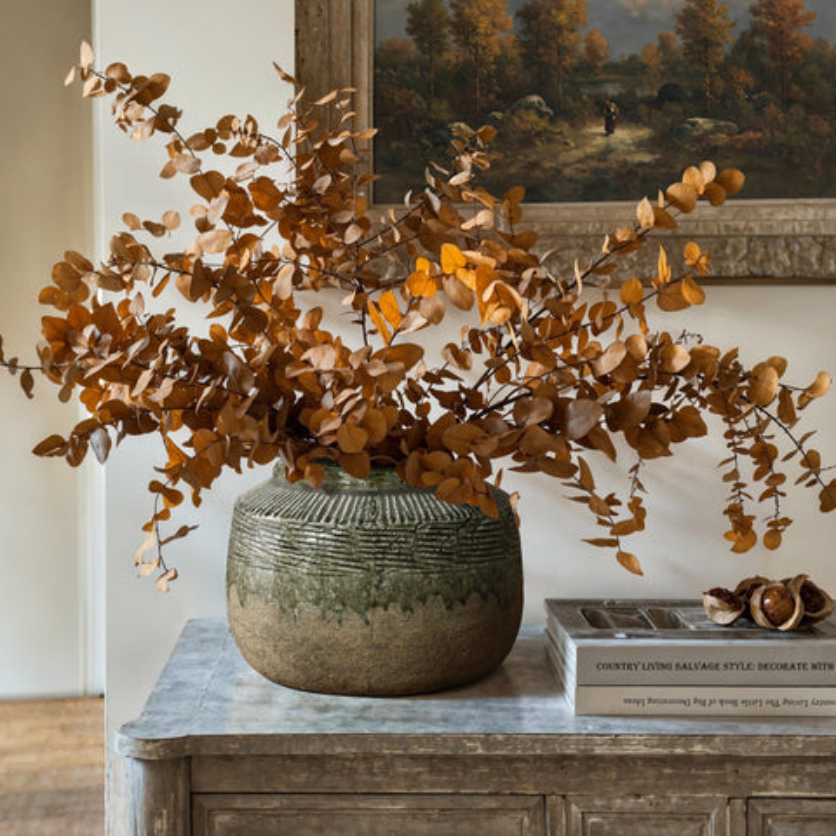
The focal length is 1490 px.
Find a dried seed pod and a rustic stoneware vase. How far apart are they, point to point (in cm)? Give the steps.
Dried seed pod: pixel (777, 606), depth: about 138.4 cm
Rustic stoneware vase: pixel (370, 584), depth: about 133.6 cm
Gap across the image: about 37.8 cm
Depth gap = 138.4 - 133.6 = 4.8 cm
Straight-line distance = sqrt(gap across the image^2 + depth gap^2) = sqrt(37.8^2 + 4.8^2) = 38.1 cm
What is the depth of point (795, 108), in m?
1.68
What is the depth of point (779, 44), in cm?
167.4
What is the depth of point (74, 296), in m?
1.34
